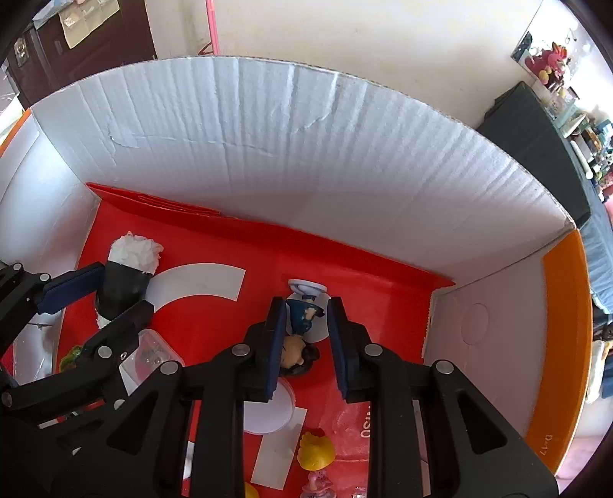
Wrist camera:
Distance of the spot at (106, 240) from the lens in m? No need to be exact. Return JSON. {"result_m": 0.13}
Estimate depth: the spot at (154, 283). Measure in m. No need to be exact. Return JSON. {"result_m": 0.13}
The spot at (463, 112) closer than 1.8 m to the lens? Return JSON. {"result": true}
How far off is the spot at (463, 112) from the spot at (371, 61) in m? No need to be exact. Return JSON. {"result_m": 0.47}
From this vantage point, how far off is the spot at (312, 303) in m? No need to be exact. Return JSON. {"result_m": 0.13}
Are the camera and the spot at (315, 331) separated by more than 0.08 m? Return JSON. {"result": true}
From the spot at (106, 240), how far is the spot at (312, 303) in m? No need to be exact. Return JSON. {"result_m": 0.16}
